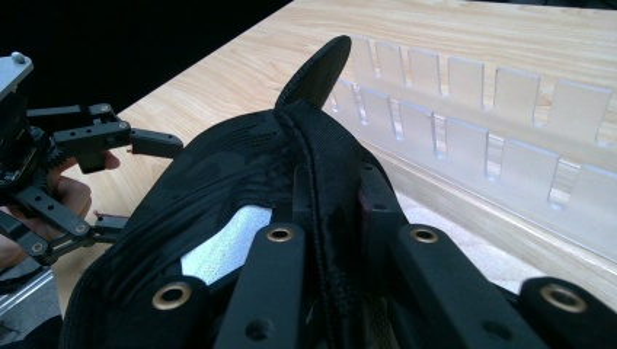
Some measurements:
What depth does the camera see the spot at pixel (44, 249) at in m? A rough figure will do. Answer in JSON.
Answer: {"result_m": 0.18}
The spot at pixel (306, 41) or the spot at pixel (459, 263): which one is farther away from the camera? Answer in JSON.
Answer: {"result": "spot at pixel (306, 41)"}
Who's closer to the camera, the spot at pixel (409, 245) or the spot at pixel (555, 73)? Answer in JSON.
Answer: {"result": "spot at pixel (409, 245)"}
